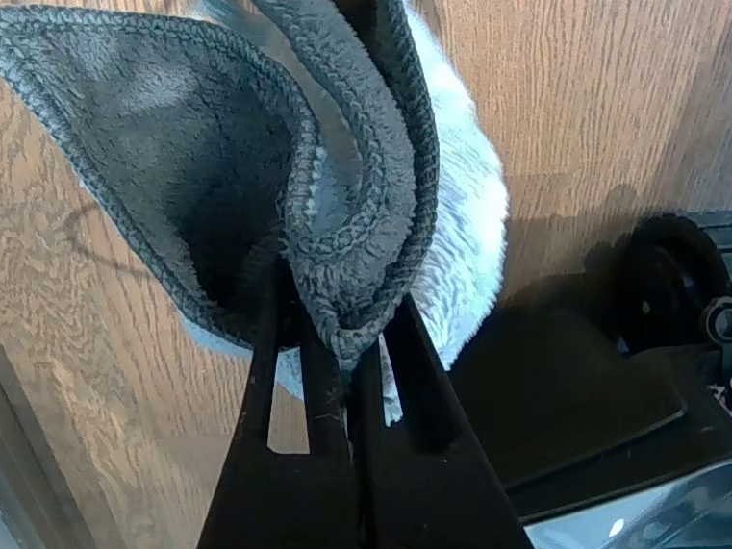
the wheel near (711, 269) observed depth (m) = 0.471
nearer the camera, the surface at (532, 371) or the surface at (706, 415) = surface at (706, 415)
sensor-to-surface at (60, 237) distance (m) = 0.464
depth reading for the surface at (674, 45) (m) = 0.464
